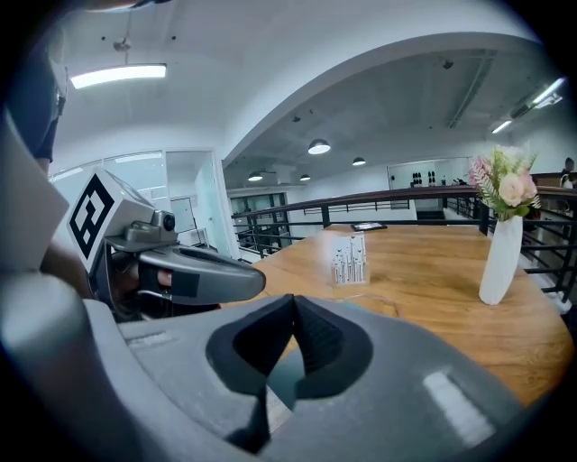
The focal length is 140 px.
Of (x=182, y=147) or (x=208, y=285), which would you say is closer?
(x=208, y=285)

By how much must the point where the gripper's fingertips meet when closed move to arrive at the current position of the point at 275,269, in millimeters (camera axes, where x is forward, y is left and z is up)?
(407, 54, -107)

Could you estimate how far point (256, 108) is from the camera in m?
1.508

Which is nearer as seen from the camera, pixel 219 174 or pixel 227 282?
pixel 227 282

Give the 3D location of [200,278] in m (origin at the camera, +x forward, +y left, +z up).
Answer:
(0.083, 0.064, -0.035)

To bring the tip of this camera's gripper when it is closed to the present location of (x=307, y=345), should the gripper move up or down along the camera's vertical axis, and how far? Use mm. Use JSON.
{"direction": "down", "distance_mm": 33}

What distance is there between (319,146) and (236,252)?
2844 millimetres

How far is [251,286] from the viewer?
10.6 centimetres

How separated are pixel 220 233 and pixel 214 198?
2.484 ft

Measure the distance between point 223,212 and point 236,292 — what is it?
2803mm

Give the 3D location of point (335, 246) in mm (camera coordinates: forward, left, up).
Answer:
(354, -120, -50)

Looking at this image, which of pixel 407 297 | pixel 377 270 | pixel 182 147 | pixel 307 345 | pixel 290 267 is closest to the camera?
pixel 307 345

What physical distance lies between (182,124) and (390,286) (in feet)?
11.306

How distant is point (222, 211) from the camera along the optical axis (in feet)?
8.338

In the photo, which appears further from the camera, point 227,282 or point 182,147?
point 182,147

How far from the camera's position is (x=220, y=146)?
2.396 m

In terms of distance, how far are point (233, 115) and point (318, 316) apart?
3.053m

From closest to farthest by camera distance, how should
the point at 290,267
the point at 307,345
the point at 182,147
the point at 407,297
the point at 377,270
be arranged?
the point at 307,345
the point at 407,297
the point at 377,270
the point at 290,267
the point at 182,147

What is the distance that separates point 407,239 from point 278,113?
1.851 meters

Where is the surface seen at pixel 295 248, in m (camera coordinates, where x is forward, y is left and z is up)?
(0.709, -0.022, -0.107)

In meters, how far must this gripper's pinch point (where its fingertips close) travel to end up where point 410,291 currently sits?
0.344

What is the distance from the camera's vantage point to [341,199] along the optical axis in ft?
3.674

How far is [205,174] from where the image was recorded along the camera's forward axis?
2767 millimetres

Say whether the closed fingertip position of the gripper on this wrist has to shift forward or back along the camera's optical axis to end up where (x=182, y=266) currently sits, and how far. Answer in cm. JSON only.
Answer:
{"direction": "back", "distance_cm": 2.8}

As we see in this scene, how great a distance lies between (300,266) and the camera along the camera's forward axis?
505 millimetres

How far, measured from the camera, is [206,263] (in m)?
0.096

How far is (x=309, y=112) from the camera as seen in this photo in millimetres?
2713
